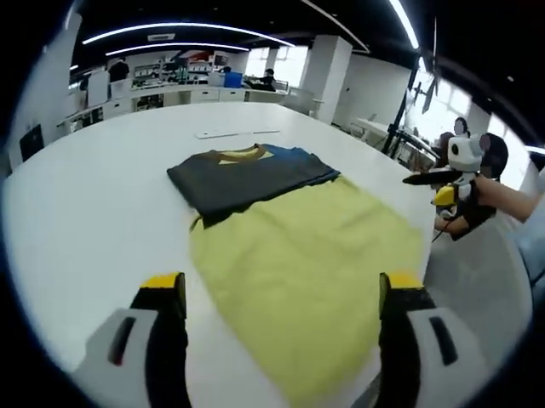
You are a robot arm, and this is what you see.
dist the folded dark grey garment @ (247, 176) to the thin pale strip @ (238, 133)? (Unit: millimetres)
Estimated: 257 mm.
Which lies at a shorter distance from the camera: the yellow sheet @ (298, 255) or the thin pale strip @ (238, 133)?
The yellow sheet sits closer.
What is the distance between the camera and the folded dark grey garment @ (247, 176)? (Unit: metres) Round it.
It's roughly 0.31 m from the lens.
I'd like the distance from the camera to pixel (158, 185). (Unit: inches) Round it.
I'd estimate 10 in.
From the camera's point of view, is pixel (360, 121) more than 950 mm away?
yes
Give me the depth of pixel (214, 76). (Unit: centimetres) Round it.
The camera is 225 cm from pixel (214, 76).
